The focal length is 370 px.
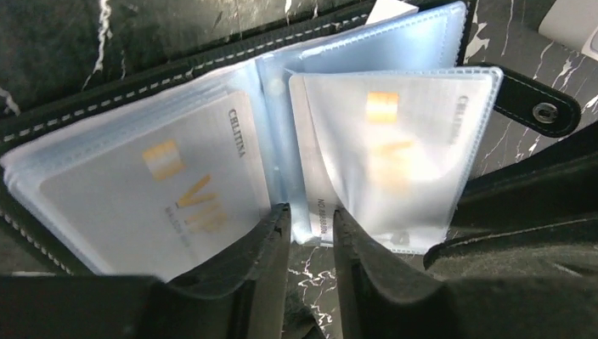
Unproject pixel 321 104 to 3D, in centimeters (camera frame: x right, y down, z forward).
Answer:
(0.7, -1.9, 10.9)

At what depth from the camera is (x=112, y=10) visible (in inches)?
3.23

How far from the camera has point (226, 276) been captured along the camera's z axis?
79 millimetres

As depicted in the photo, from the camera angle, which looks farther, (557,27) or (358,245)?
(557,27)

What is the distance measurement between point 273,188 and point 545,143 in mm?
232

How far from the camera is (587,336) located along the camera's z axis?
0.03 m

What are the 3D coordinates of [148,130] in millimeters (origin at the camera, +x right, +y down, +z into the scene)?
(-39, -10, 97)

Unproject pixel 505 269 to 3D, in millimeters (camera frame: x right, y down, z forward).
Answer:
(68, 33, 117)

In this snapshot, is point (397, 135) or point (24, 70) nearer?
point (24, 70)

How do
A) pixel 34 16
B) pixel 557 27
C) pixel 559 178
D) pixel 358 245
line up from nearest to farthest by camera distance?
pixel 34 16
pixel 358 245
pixel 559 178
pixel 557 27

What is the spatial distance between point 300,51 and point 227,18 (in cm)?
2.2

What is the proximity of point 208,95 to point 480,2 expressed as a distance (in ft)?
0.35

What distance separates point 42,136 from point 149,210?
0.03 meters

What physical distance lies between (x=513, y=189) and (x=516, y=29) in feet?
0.25

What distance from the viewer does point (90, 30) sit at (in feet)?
0.27

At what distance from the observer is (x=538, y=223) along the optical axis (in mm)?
140

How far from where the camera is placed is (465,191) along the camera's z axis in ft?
0.44

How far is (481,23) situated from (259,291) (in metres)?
0.13

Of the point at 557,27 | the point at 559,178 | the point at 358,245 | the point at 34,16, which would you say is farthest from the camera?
the point at 557,27

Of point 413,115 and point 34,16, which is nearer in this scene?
point 34,16

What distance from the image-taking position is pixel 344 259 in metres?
0.11

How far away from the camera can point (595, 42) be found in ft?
0.50

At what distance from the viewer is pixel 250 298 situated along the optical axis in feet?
0.23
